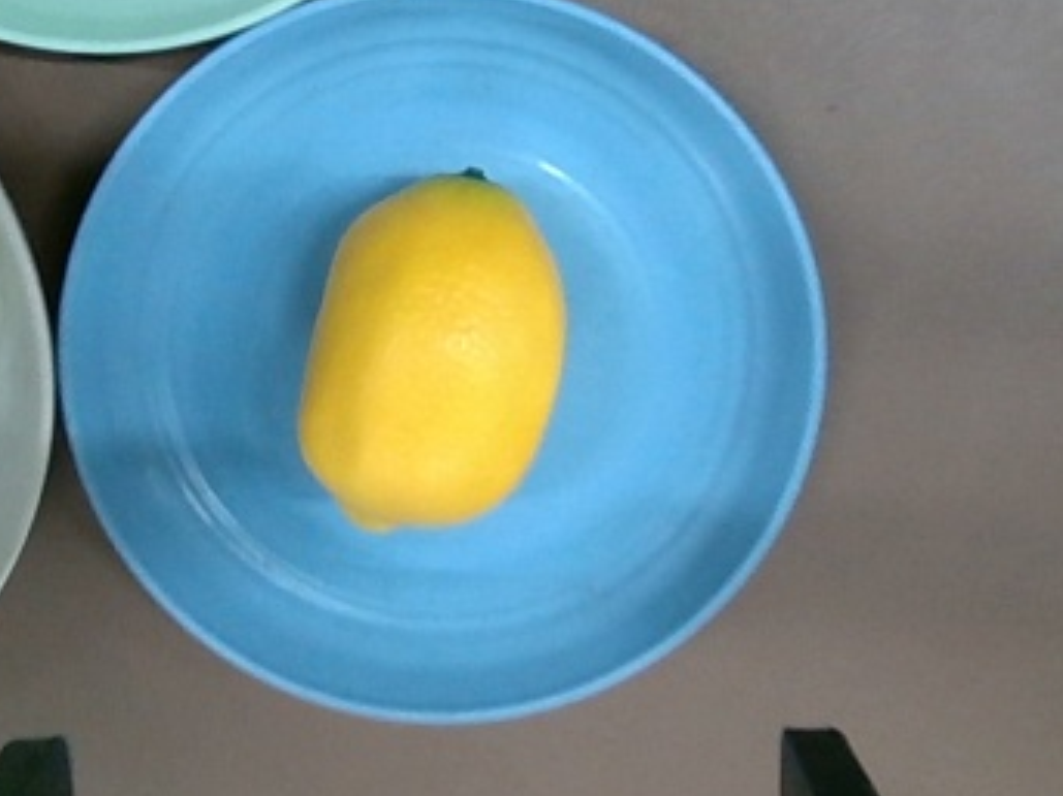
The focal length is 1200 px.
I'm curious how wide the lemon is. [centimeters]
5.9

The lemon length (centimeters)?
8.7

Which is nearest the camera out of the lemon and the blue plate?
lemon

